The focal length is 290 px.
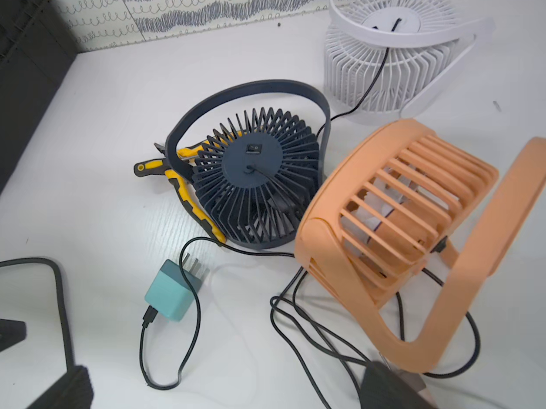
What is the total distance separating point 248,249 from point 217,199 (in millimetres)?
65

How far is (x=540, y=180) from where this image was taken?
15.1 centimetres

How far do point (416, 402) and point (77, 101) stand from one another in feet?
2.023

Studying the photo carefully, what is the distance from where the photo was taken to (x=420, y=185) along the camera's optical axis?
0.613ft

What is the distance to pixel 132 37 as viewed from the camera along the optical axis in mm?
556

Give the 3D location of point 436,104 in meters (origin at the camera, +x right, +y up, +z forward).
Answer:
(0.177, 0.104, 0.366)

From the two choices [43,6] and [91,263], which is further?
[43,6]

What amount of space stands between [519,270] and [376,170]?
179 mm

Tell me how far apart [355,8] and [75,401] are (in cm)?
41.2

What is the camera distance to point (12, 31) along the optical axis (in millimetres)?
422

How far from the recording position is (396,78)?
1.048 feet

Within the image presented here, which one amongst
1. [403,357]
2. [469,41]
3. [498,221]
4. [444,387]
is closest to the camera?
[498,221]

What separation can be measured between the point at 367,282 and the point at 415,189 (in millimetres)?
59

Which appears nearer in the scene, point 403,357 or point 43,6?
point 403,357

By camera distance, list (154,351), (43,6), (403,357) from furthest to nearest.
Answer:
(43,6) > (154,351) > (403,357)

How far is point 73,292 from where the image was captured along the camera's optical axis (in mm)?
320

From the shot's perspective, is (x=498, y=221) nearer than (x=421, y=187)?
Yes

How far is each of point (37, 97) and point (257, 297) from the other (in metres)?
0.525

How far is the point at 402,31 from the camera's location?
326 mm

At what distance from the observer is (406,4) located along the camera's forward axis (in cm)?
34.6

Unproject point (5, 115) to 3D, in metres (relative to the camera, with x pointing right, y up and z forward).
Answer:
(-0.439, 0.138, 0.418)

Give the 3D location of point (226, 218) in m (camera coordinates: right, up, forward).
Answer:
(-0.048, -0.013, 0.285)

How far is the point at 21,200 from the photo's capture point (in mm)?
404
